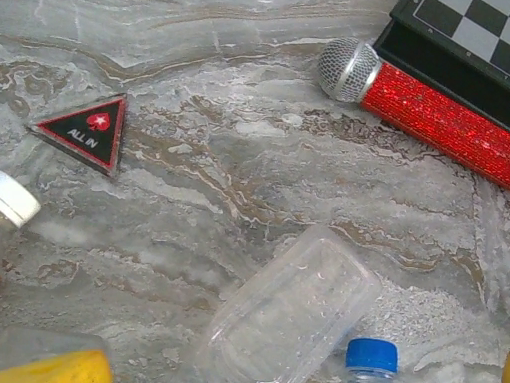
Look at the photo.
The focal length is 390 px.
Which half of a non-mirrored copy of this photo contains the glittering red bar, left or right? right
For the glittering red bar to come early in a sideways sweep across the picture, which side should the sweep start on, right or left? right
